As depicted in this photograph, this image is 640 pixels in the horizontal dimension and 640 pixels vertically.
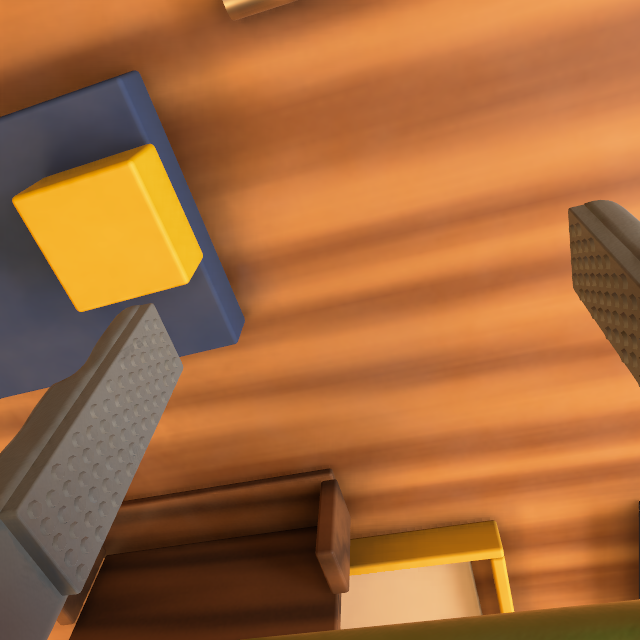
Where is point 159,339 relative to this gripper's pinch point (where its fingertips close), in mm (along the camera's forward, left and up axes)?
(4, 51, -11)

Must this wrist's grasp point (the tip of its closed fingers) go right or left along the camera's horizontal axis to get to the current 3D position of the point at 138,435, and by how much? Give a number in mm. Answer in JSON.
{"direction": "left", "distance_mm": 51}

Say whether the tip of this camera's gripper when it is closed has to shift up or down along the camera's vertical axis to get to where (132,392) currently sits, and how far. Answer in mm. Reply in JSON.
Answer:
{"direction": "down", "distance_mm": 23}

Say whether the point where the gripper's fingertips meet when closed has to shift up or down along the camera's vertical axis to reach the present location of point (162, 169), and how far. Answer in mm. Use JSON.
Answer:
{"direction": "up", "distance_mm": 52}

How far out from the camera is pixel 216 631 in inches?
11.98

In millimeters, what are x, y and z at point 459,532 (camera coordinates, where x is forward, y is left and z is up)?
(341, -83, -127)

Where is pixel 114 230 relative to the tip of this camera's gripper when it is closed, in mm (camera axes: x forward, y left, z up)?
(63, 85, 27)

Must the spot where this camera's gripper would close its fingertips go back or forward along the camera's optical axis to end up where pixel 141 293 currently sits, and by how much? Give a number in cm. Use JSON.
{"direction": "forward", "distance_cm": 7.6}

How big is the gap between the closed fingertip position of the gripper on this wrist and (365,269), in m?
0.120

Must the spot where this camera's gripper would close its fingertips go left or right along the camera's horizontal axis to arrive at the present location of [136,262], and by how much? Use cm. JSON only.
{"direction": "left", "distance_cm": 7.8}

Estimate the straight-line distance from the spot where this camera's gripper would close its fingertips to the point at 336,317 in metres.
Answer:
0.132

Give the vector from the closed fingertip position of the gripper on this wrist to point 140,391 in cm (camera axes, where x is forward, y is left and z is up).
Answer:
(-1.2, 5.1, -2.3)

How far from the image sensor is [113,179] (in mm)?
199

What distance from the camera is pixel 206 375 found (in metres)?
0.301

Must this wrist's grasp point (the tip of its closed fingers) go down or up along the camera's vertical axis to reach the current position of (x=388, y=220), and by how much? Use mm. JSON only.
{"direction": "up", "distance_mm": 38}

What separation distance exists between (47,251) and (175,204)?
0.051 metres

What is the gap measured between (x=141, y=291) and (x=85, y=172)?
48mm

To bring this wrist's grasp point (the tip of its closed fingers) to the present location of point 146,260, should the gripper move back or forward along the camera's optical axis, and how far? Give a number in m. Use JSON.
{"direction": "forward", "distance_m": 0.069}

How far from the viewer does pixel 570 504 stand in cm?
33.3

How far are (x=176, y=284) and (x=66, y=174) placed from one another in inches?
2.25
